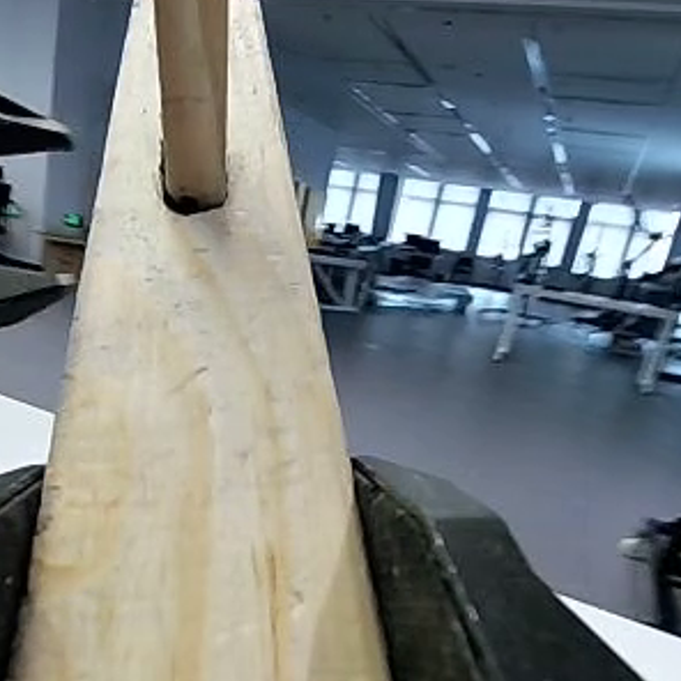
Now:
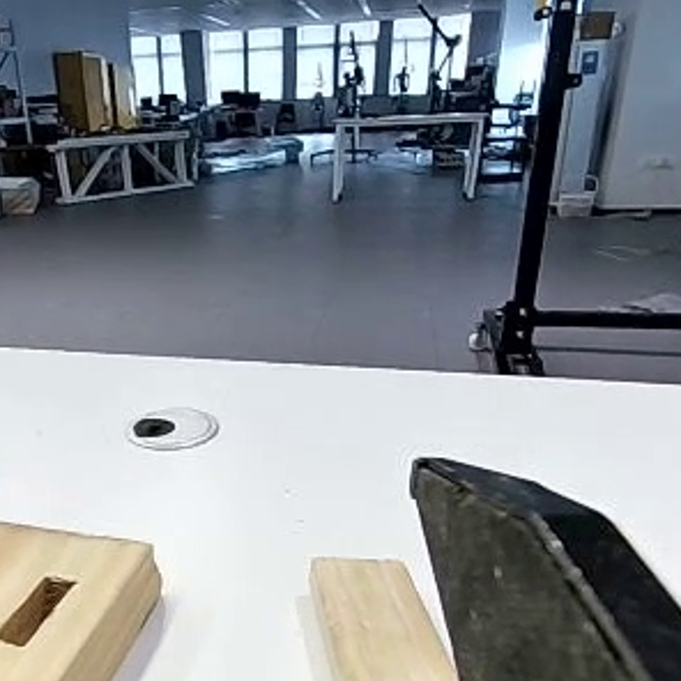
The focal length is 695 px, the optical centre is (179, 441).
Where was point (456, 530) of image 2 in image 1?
on the gripper
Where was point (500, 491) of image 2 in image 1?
on the gripper
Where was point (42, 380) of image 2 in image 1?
hidden
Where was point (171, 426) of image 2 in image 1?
hidden
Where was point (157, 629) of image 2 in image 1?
out of view
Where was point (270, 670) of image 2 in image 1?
out of view
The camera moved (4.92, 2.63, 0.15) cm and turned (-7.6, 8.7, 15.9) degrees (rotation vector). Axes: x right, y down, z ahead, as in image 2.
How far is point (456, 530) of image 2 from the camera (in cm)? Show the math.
In image 1: it moves with the camera, so can't triangulate
Depth by eye ≈ 8.7 cm
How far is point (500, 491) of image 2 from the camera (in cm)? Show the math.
In image 1: it moves with the camera, so can't triangulate
Depth by eye ≈ 8.1 cm
